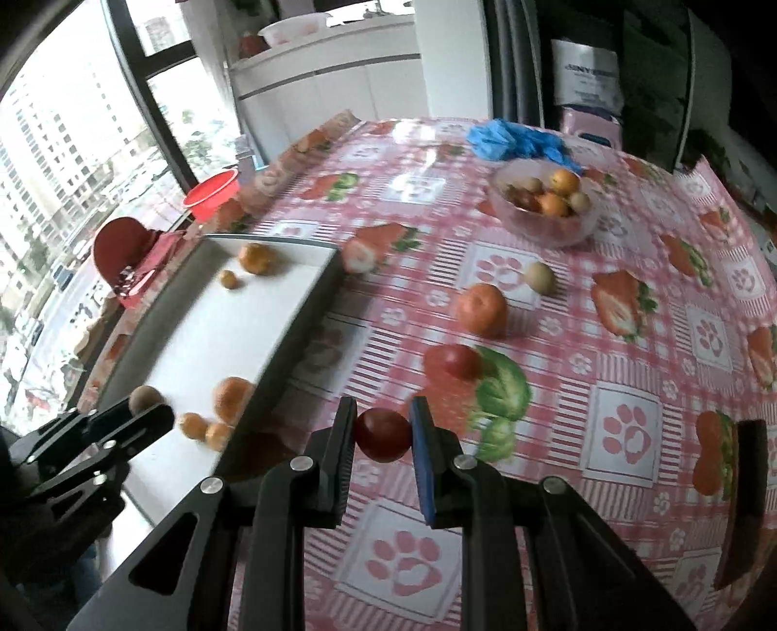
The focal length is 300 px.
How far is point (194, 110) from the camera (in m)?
1.185
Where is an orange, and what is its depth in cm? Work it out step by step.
Pixel: (481, 307)
Opposite edges: (481, 283), (481, 335)
Size in the image = 335 - 283 = 52 px
Actual size ~ 3.7 cm
Depth = focal length * actual size / size in the image = 300 * 3.7 / 52 = 21.3 cm
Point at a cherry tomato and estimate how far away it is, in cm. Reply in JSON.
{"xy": [381, 432], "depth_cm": 10.7}
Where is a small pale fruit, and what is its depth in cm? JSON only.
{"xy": [228, 279], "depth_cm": 29.3}
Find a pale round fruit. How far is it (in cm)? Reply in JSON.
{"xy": [538, 277], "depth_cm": 21.8}
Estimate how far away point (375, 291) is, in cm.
26.5
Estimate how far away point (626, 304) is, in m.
0.205
